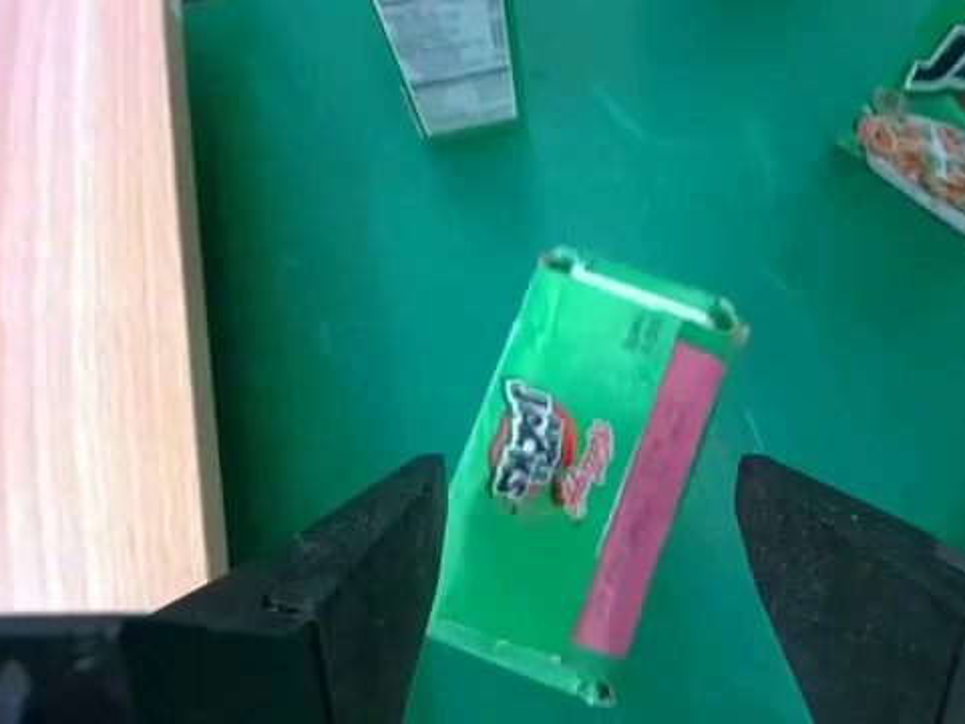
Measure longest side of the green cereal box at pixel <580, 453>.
The longest measurement of the green cereal box at pixel <580, 453> is around 8 cm.
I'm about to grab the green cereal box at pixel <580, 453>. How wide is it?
A gripper closing on the green cereal box at pixel <580, 453> needs an opening of about 4 cm.
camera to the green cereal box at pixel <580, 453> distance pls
In this image, the depth of the green cereal box at pixel <580, 453> is roughly 12 cm.
